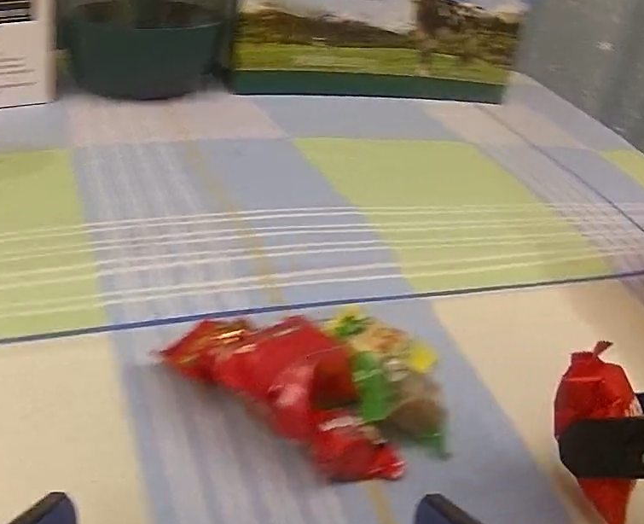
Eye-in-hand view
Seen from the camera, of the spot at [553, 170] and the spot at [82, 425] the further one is the spot at [553, 170].
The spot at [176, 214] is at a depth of 12.9 inches.
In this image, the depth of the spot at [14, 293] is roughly 10.1 inches.
